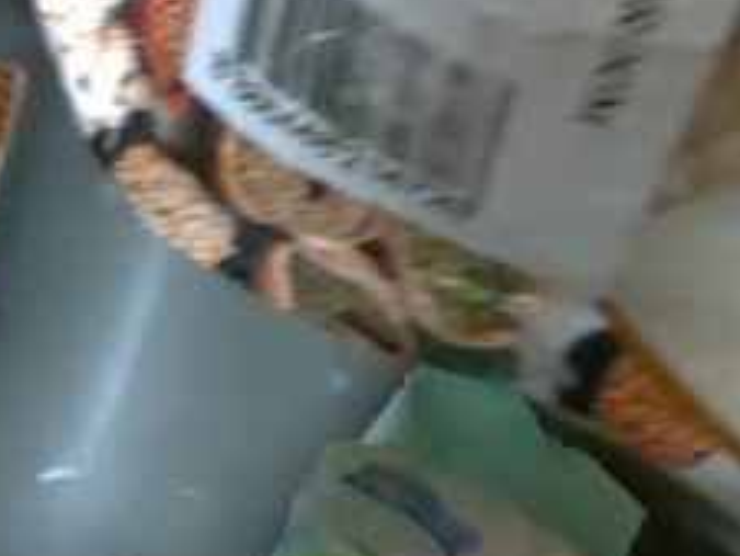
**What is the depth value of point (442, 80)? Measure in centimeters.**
Roughly 7.6 centimeters from the viewpoint.

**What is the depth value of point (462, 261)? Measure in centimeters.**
Roughly 8.4 centimeters from the viewpoint.

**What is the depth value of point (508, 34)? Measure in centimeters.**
Roughly 7.2 centimeters from the viewpoint.

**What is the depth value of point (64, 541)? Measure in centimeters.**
Roughly 14.3 centimeters from the viewpoint.

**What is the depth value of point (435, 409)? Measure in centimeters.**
Roughly 8.8 centimeters from the viewpoint.

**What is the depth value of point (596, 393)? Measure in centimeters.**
Roughly 8.5 centimeters from the viewpoint.

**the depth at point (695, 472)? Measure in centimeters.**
Around 8.5 centimeters.

